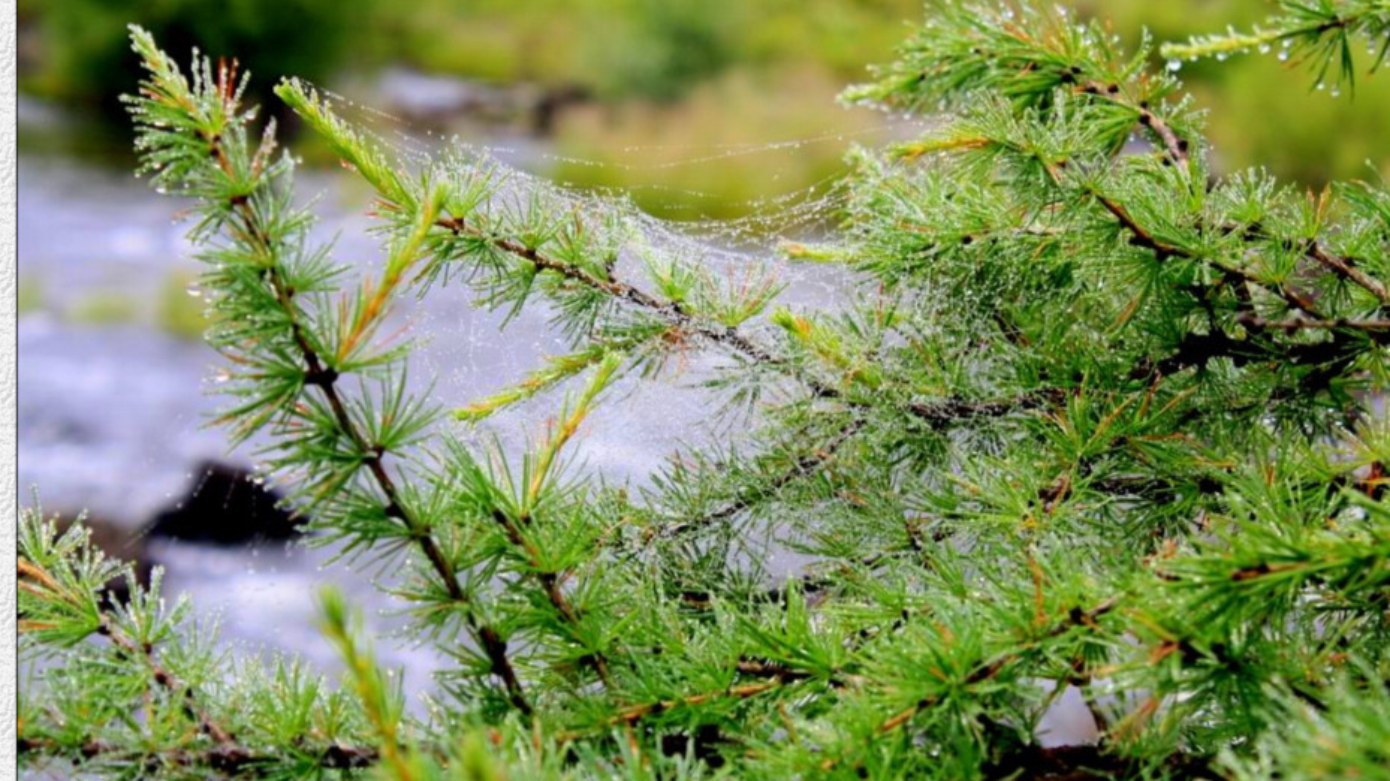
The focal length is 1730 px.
What's the depth to the thin branch near <368, 449>, in inches?
=> approximately 23.9 inches
